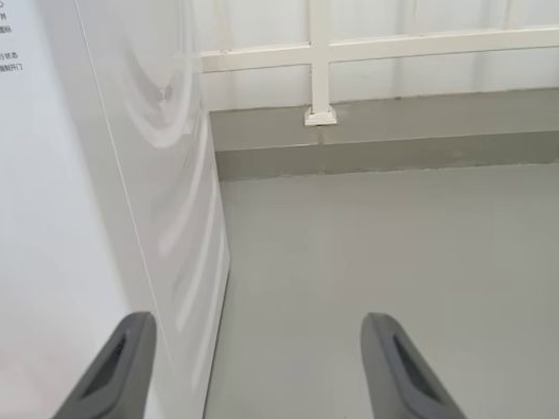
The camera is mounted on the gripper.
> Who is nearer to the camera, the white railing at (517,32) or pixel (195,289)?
pixel (195,289)
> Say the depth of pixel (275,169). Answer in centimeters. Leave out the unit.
123
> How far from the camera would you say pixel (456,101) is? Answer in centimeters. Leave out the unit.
139
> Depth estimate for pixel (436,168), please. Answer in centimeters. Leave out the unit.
122
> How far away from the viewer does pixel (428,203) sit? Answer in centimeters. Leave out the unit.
109
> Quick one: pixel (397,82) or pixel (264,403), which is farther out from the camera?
pixel (397,82)
